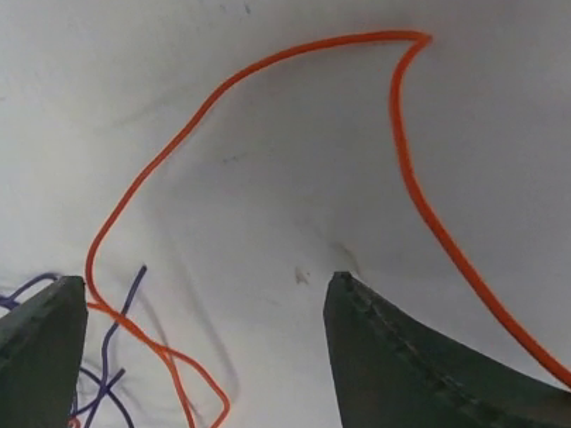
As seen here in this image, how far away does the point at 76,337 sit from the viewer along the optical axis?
5.20 inches

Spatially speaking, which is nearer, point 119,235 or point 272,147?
point 272,147

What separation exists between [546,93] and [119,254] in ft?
0.429

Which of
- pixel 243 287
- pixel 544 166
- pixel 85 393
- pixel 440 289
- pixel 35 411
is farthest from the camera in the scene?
pixel 85 393

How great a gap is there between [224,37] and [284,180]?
1.53 inches

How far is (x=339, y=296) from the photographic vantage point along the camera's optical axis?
138mm

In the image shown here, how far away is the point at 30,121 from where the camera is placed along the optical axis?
0.185 m

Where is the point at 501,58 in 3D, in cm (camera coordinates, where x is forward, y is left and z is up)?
(12.4, -4.2, 3.1)

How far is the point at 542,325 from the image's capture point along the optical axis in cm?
14.4

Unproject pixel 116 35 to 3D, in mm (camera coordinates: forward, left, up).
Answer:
(159, 47, 49)

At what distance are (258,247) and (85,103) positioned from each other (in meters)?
0.067

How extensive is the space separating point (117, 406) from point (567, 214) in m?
0.172

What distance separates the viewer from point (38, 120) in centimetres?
18.4

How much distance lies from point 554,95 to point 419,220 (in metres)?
0.039

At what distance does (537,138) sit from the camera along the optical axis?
0.419 ft

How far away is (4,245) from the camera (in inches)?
8.58

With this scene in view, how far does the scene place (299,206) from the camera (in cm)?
15.7

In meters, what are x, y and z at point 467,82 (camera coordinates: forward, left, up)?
(0.128, -0.036, 0.027)

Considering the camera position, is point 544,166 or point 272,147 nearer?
point 544,166

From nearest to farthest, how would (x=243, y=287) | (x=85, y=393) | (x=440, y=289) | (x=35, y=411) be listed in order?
(x=35, y=411), (x=440, y=289), (x=243, y=287), (x=85, y=393)

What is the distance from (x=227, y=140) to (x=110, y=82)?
1.55 inches

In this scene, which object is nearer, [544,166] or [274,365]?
[544,166]

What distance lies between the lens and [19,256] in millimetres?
217
